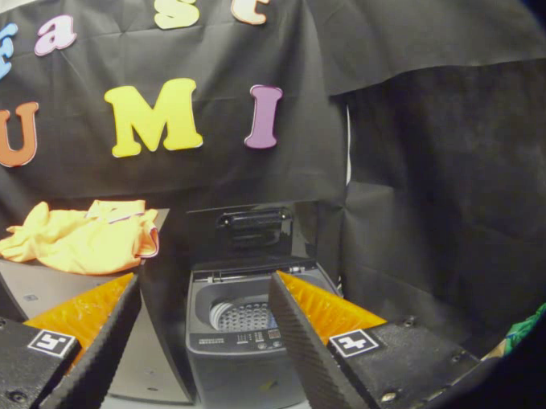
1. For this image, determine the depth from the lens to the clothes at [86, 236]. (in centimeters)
42.6 centimetres
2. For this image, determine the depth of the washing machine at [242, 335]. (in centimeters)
49.8 centimetres
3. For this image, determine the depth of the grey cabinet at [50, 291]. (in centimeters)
33.8 centimetres
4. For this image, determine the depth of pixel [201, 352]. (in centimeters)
44.0 centimetres
